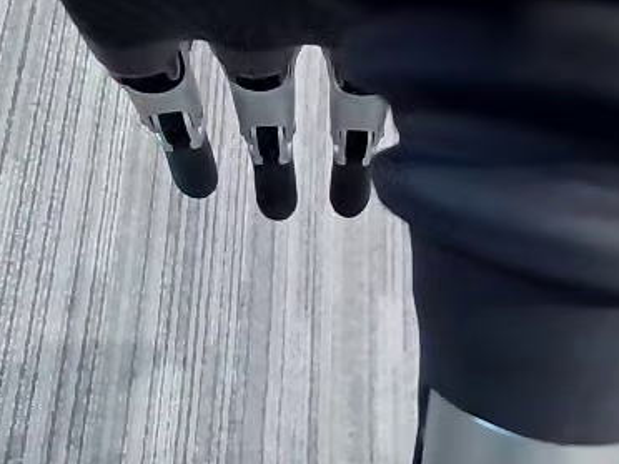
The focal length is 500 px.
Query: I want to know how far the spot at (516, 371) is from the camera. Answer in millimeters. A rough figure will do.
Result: 56 mm.
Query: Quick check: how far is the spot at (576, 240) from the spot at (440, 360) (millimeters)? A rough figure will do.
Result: 24 mm.
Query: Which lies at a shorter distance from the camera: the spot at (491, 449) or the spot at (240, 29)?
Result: The spot at (491, 449).
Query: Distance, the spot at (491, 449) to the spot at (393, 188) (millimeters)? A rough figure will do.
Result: 36 mm.
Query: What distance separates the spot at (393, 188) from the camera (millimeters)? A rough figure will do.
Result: 62 mm.
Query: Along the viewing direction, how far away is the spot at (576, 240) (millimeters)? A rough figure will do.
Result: 49 mm.
